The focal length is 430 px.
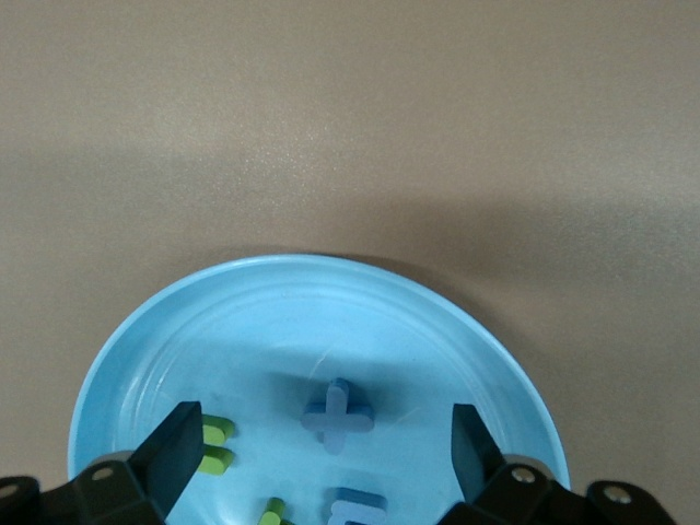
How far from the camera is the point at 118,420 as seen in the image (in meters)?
0.183

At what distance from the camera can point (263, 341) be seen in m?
0.180

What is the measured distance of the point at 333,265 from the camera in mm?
147

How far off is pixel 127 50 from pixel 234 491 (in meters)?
0.197

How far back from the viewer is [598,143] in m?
0.158

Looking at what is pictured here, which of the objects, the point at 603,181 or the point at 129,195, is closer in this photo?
the point at 603,181

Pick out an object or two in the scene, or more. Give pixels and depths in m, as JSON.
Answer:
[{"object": "blue plate", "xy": [273, 317], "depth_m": 0.176}]

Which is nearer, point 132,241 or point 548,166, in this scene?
point 548,166

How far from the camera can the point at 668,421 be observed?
0.560ft

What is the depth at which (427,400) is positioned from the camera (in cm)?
17.6

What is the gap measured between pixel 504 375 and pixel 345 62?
0.431ft

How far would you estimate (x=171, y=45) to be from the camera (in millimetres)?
169

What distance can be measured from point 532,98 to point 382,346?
111 mm

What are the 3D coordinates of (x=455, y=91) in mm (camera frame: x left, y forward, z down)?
(-39, 160, -67)

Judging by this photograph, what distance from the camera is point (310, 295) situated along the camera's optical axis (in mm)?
170

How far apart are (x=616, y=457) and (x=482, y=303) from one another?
0.087 m

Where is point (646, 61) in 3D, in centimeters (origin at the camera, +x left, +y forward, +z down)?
(-10.6, 15.2, -7.4)
